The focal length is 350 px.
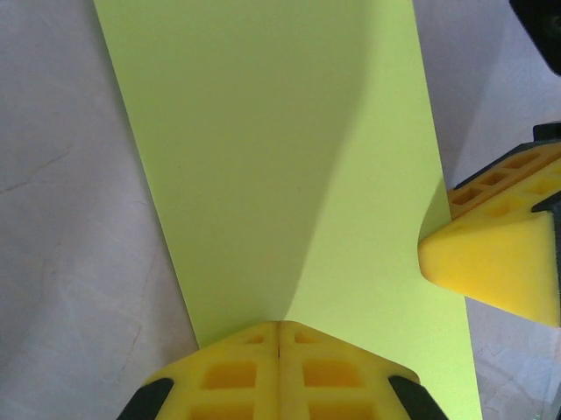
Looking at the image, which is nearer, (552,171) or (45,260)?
(45,260)

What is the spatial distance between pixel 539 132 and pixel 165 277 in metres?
0.170

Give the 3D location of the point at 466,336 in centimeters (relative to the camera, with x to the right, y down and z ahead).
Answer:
(7.6, 5.0, 13.5)

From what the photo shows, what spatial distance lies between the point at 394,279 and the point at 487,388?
0.152m

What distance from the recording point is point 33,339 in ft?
0.197

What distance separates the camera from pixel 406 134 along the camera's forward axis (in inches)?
4.50

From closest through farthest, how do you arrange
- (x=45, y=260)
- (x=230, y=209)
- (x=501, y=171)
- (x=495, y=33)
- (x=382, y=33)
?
(x=45, y=260), (x=230, y=209), (x=382, y=33), (x=501, y=171), (x=495, y=33)

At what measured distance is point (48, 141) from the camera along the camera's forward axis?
0.060 m

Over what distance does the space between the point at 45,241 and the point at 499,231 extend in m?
0.111

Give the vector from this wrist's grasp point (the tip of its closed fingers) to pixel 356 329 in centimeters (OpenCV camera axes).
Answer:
(2.5, 0.3, 1.9)

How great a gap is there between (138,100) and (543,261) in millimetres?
109

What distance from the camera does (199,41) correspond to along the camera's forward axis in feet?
0.247

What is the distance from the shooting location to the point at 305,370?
7.0cm

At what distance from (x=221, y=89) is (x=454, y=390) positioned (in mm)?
140

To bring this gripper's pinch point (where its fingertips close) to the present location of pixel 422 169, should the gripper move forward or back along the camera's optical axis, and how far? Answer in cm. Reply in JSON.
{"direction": "forward", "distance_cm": 2.6}

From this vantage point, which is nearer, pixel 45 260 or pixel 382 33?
pixel 45 260

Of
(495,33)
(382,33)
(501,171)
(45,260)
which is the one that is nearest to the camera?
(45,260)

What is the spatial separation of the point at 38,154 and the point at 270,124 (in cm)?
5.1

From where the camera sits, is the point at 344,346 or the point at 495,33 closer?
the point at 344,346

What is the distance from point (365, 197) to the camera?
109 mm

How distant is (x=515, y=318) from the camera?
23.7cm

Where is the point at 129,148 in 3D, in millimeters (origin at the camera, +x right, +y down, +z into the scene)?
(-29, -13, 69)

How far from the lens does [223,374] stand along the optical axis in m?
0.072

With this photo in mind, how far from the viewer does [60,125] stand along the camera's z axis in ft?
0.201

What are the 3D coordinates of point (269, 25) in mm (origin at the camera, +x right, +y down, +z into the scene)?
(-1, -47, 86)

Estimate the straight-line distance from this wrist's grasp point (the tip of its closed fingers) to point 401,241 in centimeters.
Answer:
5.5

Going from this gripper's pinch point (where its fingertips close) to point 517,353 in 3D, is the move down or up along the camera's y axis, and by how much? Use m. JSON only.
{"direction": "down", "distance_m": 0.067}
